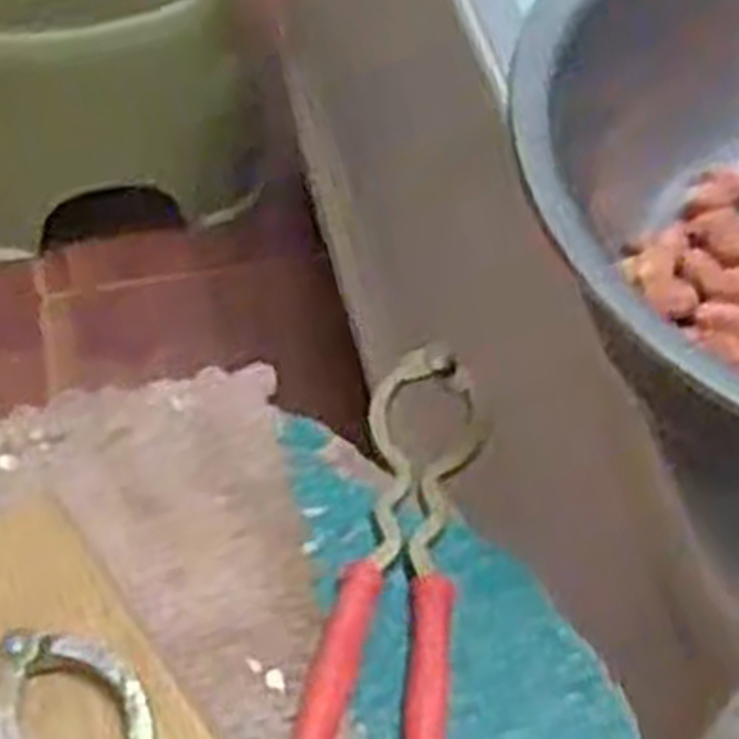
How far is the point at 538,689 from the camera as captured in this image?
369 mm

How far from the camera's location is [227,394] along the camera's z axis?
1.370ft

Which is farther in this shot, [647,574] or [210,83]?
[210,83]

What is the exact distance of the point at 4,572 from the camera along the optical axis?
0.38 meters

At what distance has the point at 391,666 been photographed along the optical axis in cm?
37.3

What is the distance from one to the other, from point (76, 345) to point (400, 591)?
2.213ft

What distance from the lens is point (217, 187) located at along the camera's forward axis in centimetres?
105.4

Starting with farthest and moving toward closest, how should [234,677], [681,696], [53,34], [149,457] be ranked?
1. [53,34]
2. [681,696]
3. [149,457]
4. [234,677]

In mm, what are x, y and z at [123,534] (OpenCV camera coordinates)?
(-73, 49, 388)

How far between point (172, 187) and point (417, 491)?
0.69 meters

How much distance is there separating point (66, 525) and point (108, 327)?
0.68 m

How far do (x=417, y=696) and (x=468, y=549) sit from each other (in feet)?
0.17

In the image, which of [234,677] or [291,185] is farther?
[291,185]

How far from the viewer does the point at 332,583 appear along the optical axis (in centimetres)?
38.3

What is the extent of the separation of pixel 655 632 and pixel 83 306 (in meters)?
0.51

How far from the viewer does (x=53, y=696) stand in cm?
34.8

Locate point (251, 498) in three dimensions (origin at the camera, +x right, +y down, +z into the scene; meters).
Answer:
(-0.035, 0.039, 0.397)

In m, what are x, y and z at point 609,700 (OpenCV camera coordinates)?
(0.066, 0.091, 0.367)

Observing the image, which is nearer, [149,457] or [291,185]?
[149,457]

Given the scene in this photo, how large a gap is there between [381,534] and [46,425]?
0.11 m

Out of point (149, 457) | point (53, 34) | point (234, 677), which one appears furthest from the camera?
point (53, 34)

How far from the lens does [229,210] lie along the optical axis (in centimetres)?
105.9

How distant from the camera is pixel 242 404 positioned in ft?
1.36
